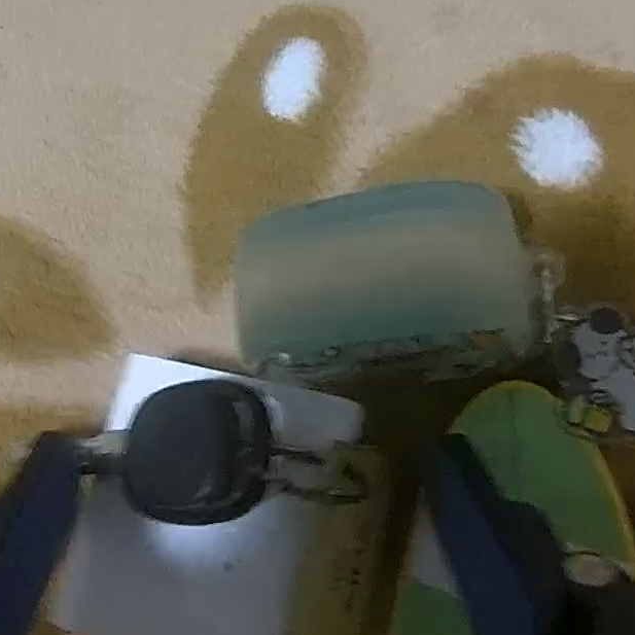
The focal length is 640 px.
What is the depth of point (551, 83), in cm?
15.4
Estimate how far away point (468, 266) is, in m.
0.09
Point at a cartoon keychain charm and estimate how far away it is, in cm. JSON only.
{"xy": [615, 368], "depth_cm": 12.0}
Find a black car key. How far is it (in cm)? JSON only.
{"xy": [199, 456], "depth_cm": 11.1}
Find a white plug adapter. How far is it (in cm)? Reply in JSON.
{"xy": [193, 595], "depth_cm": 10.9}
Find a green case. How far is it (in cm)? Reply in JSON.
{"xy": [379, 271], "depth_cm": 9.7}
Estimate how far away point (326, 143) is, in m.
0.17
